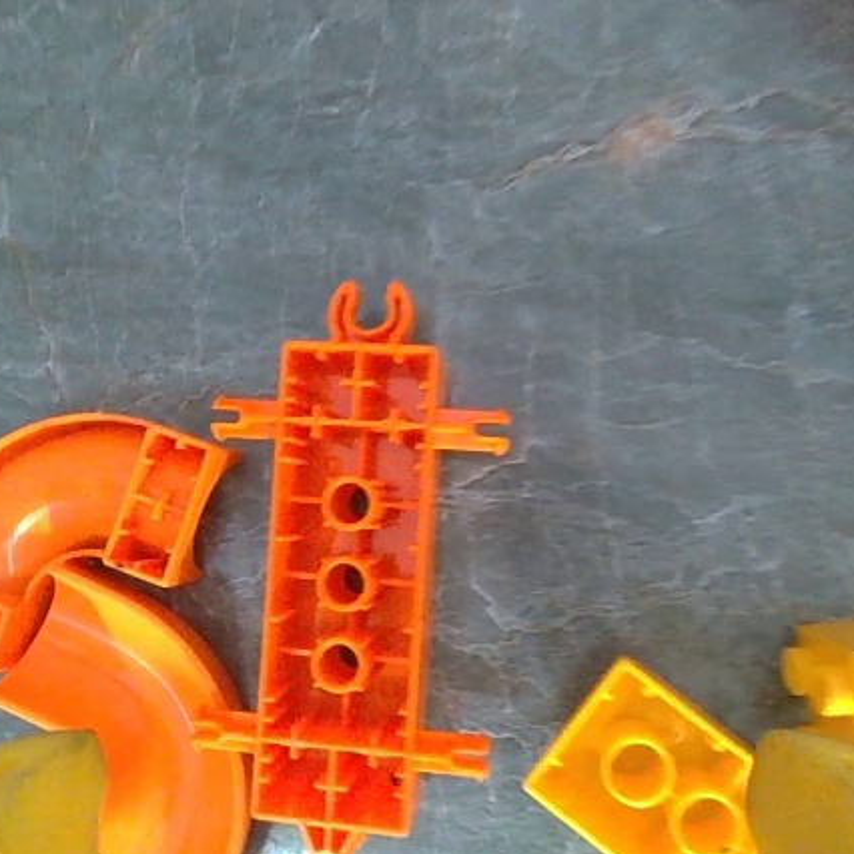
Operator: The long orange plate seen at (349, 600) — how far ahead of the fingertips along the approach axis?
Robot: ~0.062 m
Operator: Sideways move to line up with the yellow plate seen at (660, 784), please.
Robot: right 0.044 m
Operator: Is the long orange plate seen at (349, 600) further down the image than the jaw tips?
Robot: no
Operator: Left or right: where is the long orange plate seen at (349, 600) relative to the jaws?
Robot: left
